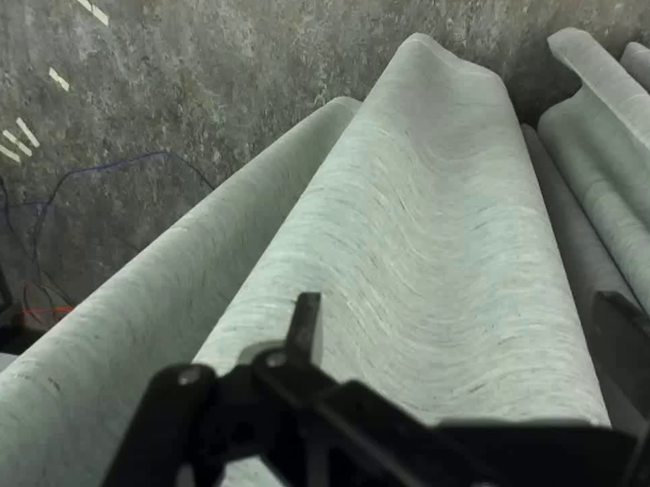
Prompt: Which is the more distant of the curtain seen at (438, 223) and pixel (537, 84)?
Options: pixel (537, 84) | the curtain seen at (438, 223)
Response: pixel (537, 84)

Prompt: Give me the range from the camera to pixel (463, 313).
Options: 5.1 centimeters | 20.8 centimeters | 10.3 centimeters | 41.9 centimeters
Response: 41.9 centimeters

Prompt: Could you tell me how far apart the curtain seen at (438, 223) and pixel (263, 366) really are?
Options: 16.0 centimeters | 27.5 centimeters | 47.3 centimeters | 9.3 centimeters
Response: 47.3 centimeters

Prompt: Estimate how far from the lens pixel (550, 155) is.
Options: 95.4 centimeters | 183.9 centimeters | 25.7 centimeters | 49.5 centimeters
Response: 95.4 centimeters

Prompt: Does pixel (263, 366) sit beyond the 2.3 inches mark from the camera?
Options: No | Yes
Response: Yes

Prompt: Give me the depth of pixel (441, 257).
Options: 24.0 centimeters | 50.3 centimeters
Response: 50.3 centimeters

